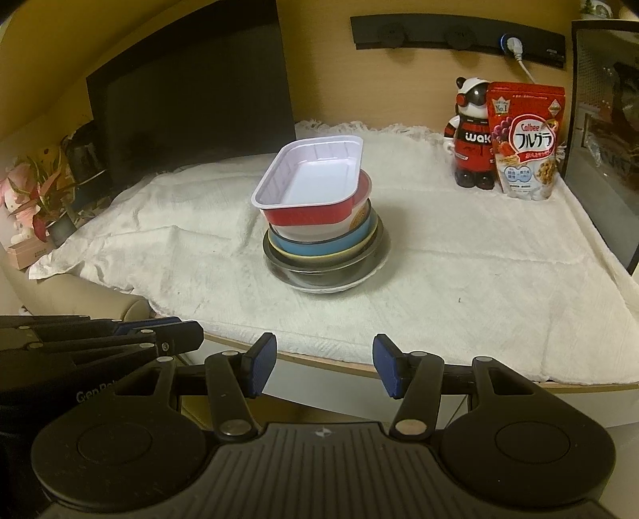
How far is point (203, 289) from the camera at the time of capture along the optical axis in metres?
0.431

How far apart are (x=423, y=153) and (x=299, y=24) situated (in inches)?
17.37

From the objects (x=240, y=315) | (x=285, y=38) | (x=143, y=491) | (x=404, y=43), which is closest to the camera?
(x=143, y=491)

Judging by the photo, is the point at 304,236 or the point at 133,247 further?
the point at 133,247

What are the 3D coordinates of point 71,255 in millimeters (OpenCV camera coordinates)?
(-671, -38, 586)

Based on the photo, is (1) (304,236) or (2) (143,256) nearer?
(1) (304,236)

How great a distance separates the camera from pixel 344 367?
1.035ft

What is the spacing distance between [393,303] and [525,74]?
64.6cm

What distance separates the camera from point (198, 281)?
449 mm

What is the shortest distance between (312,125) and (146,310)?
0.564 meters

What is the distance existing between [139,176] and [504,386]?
0.969m

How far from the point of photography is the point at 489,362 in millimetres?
78

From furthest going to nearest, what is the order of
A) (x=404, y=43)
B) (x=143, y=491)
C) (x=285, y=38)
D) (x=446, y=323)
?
(x=285, y=38) → (x=404, y=43) → (x=446, y=323) → (x=143, y=491)

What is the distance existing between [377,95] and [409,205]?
30.6 centimetres

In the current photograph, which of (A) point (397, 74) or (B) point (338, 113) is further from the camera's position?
(B) point (338, 113)

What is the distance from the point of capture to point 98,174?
0.735m

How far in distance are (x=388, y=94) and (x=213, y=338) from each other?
0.641 metres

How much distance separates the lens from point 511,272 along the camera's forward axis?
0.378m

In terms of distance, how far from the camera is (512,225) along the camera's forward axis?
1.515 ft

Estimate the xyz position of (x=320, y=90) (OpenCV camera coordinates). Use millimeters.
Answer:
(-2, -445, 643)

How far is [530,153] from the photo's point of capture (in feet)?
1.542

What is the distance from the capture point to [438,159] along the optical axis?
2.078 ft

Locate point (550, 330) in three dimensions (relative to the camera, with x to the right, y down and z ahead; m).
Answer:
(0.297, 0.079, 0.295)
